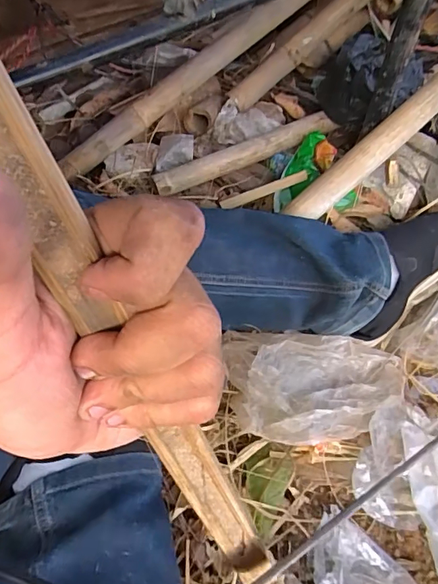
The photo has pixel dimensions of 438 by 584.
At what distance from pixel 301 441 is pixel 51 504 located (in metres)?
0.26

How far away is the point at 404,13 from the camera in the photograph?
59.3 cm

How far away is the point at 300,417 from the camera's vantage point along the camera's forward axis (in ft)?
1.73

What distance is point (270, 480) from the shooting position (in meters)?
0.50

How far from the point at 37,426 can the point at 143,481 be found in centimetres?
36.1

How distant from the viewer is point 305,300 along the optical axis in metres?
0.58

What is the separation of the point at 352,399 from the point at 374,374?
61 mm

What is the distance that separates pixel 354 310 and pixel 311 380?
10.2 cm

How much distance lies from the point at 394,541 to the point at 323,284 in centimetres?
27.9

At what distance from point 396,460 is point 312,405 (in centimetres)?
10.5

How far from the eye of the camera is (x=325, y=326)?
60.7 cm

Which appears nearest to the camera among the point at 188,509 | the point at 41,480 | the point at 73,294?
the point at 73,294

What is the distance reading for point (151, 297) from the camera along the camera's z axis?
4.97 inches

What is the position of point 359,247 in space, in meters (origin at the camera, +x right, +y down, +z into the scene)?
(0.182, -0.058, 0.608)

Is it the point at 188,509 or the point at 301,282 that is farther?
the point at 301,282

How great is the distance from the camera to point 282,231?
593 mm

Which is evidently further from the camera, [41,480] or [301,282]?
[301,282]

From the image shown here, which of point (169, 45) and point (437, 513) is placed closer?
point (437, 513)

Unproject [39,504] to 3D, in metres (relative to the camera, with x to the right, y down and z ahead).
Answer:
(-0.169, 0.198, 0.445)

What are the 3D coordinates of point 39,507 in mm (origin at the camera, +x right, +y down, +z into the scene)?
(-167, 200, 443)

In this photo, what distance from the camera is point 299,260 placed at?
0.59 meters

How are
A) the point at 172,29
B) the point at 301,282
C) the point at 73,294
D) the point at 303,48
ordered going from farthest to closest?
the point at 303,48 → the point at 301,282 → the point at 172,29 → the point at 73,294

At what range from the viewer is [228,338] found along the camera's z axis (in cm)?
61.2
